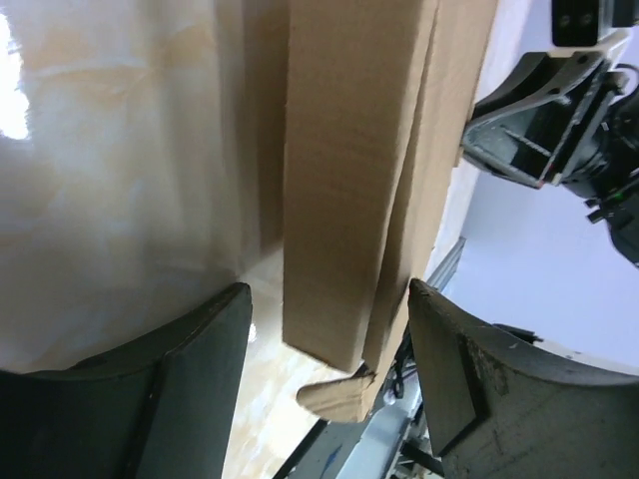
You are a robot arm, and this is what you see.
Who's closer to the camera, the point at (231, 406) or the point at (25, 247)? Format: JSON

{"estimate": "point at (25, 247)"}

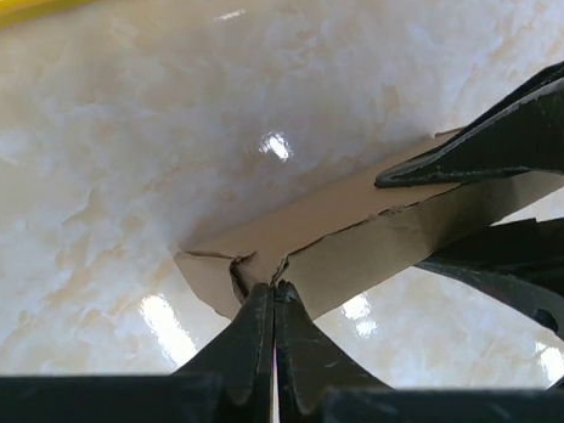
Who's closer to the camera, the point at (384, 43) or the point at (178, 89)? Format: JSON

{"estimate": "point at (178, 89)"}

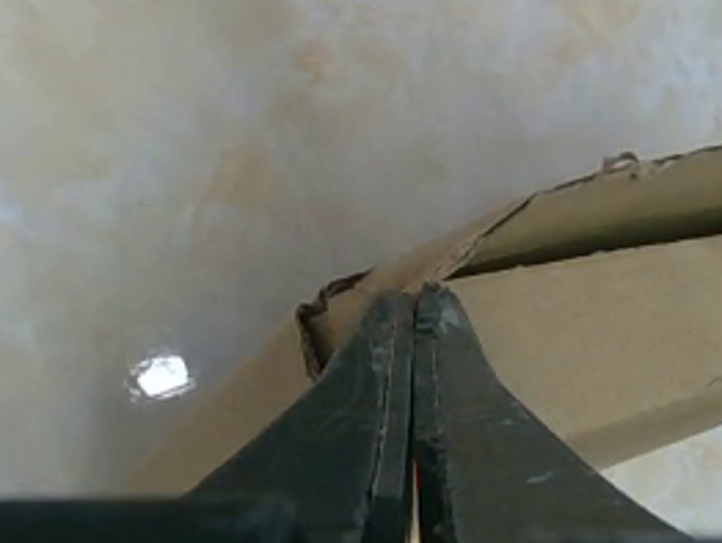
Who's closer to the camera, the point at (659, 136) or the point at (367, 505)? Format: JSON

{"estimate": "point at (367, 505)"}

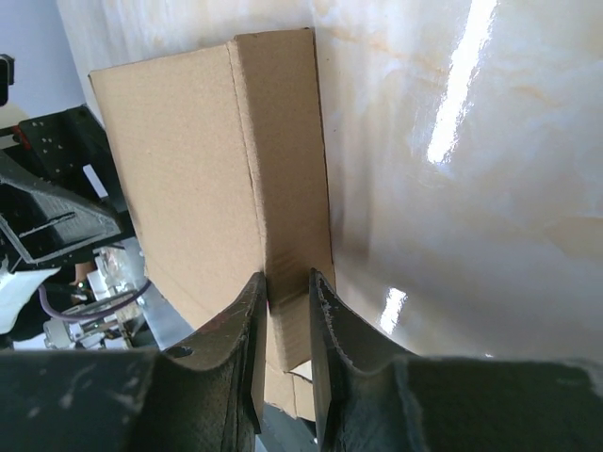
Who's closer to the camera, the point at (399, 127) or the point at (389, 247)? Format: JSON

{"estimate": "point at (399, 127)"}

